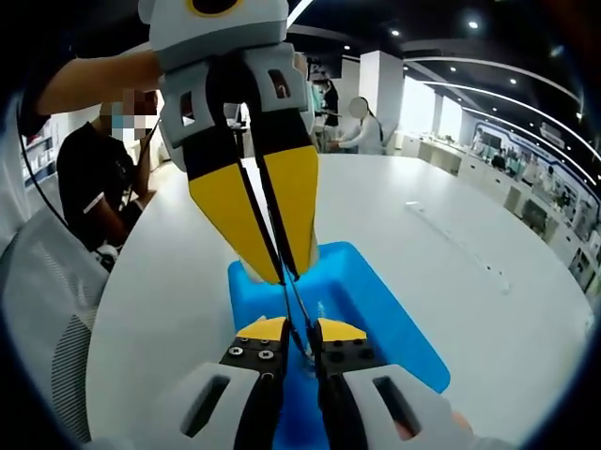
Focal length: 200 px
What's the extra depth of the spot at pixel (388,83) beyond the spot at pixel (247,227)? I need it in inches.
113.4in
Compute the depth of the spot at pixel (213,174) in camera coordinates. I need it in inches.
2.5in
From where this photo was taken, how far away is the spot at pixel (351,184)? I need it in inches.
18.8in
